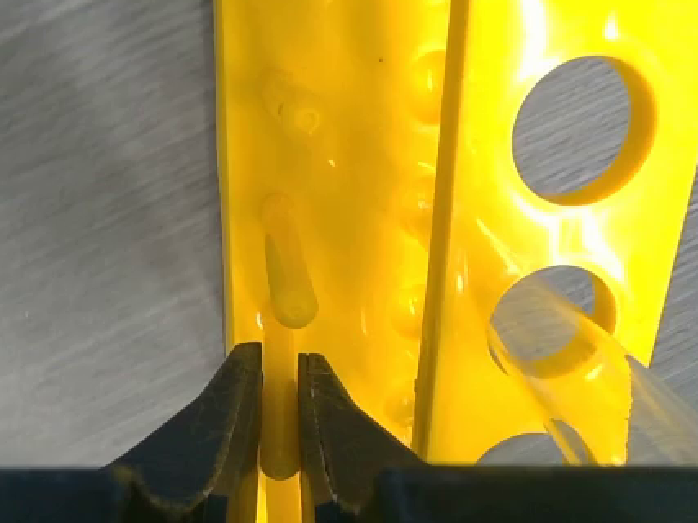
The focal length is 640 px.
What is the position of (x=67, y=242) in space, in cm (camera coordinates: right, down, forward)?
(-8.0, -0.5, 17.6)

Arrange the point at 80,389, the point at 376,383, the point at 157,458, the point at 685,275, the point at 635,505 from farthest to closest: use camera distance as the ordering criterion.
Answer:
the point at 685,275 > the point at 80,389 > the point at 376,383 > the point at 157,458 > the point at 635,505

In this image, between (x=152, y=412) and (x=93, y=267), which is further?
(x=152, y=412)

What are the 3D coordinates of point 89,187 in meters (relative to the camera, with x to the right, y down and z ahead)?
(-0.072, -0.021, 0.173)

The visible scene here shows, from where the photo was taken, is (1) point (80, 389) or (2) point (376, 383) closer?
(2) point (376, 383)

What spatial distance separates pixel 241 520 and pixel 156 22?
127 mm

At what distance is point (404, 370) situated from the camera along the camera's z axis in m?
0.17

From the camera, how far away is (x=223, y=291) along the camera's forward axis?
0.20 meters

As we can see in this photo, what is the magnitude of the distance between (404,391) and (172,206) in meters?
0.08

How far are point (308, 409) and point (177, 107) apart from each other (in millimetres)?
104

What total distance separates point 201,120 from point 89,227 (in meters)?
0.04

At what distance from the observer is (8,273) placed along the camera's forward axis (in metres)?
0.17

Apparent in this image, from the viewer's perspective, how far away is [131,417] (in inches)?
7.94

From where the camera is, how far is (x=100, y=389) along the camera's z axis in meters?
0.20

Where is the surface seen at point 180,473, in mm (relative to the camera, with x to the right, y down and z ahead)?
(-20, 26, 75)

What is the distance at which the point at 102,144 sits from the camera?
170 millimetres

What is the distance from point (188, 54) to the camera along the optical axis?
16.9 cm

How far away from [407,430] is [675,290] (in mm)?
136

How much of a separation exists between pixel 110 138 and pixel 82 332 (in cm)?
6.0

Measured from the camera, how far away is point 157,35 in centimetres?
16.5

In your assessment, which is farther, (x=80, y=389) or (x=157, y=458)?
(x=80, y=389)

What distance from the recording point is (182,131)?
6.91 inches

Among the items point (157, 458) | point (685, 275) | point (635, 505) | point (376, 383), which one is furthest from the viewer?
point (685, 275)
